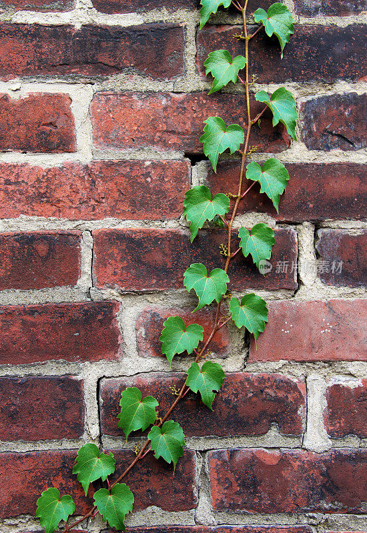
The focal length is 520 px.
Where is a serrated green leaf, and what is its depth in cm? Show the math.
Pixel: (220, 138)
Endpoints: (207, 156), (231, 124)
Span in pixels = sqrt((231 - 207)^2 + (156 - 124)^2) = 40 px
Physical span: about 4.0 cm
Depth = focal length * physical span / span in pixels = 520 * 4.0 / 40 = 52.0 cm
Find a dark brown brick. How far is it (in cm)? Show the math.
Pixel: (173, 244)
Endpoints: (95, 256), (293, 260)
Span in pixels = sqrt((293 - 95)^2 + (260 - 256)^2) = 198 px
Physical span: about 20.2 cm
Depth = focal length * physical span / span in pixels = 520 * 20.2 / 198 = 53.1 cm
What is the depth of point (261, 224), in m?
0.53
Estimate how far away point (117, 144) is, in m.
0.54
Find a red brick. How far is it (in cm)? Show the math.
Pixel: (228, 406)
Endpoints: (100, 400), (304, 406)
Span in pixels = sqrt((304 - 100)^2 + (406 - 400)^2) = 204 px
Physical span: about 20.8 cm
Depth = focal length * physical span / span in pixels = 520 * 20.8 / 204 = 53.0 cm
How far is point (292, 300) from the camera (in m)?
0.54
